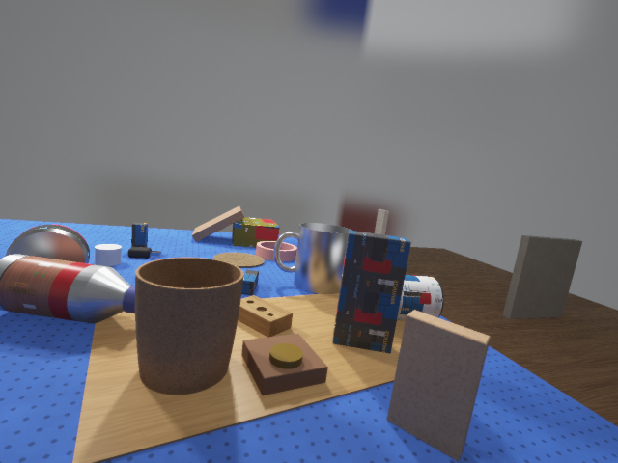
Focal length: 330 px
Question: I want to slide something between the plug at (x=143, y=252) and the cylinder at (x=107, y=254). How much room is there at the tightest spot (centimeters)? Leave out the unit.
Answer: 2

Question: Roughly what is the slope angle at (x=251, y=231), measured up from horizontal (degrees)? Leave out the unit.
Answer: 90

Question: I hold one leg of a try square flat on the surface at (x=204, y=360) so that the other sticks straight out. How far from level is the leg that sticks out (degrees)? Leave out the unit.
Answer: 5

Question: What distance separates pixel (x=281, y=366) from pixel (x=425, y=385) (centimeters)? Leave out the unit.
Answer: 12

